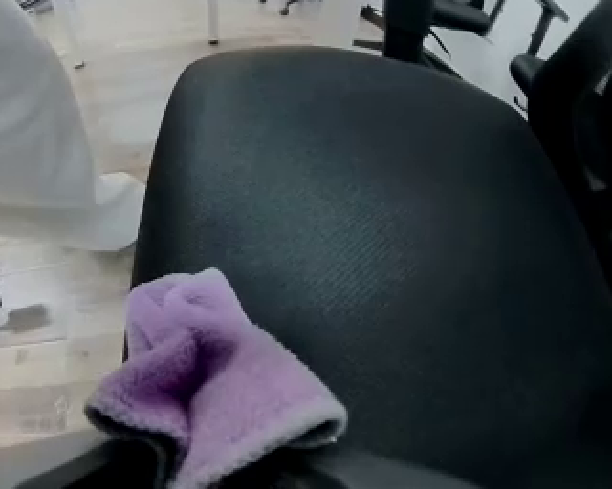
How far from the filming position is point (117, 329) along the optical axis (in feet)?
1.548

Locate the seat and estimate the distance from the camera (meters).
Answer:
(408, 230), 0.186 meters

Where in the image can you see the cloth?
(203, 365)

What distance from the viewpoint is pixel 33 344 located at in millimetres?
392

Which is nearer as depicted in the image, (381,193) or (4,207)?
(381,193)

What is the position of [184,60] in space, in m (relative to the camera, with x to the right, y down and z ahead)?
(-0.492, -0.877, 1.167)

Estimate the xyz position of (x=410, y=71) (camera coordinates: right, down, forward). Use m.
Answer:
(0.115, -0.173, 0.293)

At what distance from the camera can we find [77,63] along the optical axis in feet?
3.353

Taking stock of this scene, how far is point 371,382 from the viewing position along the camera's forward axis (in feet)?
0.443

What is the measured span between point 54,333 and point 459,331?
0.654 m

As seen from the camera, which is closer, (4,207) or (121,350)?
(4,207)

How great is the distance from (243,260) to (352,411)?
90 millimetres

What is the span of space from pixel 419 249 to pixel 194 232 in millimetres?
132

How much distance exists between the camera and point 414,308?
0.527 feet

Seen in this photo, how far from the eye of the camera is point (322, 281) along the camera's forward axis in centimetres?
15.4

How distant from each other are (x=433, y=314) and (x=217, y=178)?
0.479 ft

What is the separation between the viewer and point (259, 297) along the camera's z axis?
14.1cm

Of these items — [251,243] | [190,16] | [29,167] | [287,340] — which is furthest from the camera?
[190,16]

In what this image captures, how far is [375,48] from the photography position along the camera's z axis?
1.361 metres
